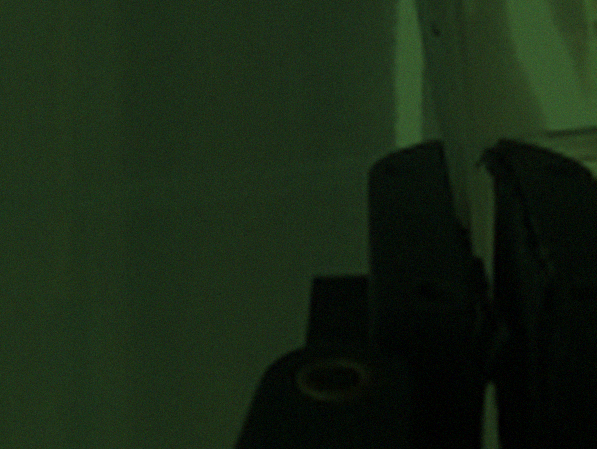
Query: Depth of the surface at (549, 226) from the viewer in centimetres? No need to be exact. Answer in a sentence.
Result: The estimated depth of the surface at (549, 226) from the camera is 9 cm.
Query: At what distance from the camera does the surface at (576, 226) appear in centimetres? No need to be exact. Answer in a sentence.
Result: The depth of the surface at (576, 226) is 9 cm.
